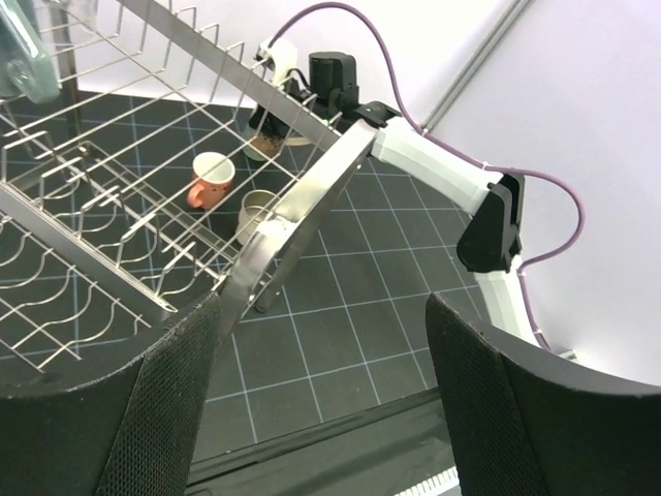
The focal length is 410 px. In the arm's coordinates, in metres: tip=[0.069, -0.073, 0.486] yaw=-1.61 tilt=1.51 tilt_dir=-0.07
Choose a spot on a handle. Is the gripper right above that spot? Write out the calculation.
Handle: pixel (26, 66)
Where the gripper would land: (184, 471)
Error right in the picture: about -0.183 m
Error up in the picture: about 0.193 m
Picture right, in the arm's axes = (cos(yaw), sin(yaw)) = (cos(-1.61), sin(-1.61)) = (-0.039, -0.999)
Picture up, in the arm's axes = (-sin(yaw), cos(yaw)) = (0.999, -0.039)
Move = error right * picture right + error up * picture up = -0.183 * (-0.039, -0.999) + 0.193 * (0.999, -0.039) = (0.200, 0.175) m
Target = tip + move = (0.069, -0.073) + (0.200, 0.175) = (0.269, 0.102) m
Length of the move = sqrt(0.200^2 + 0.175^2) = 0.266 m
Lined up (within 0.02 m)? 0.266 >= 0.02, so no
